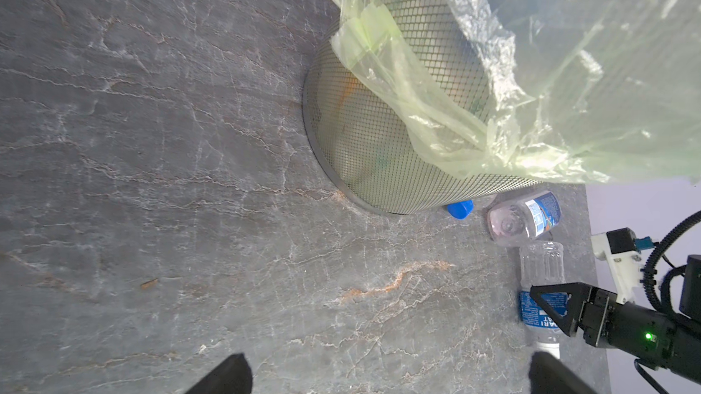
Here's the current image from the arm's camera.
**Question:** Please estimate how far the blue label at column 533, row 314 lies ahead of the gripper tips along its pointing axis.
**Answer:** 26.2 cm.

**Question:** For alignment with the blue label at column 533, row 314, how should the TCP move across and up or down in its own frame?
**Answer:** Right by 23.7 cm, down by 24.6 cm.

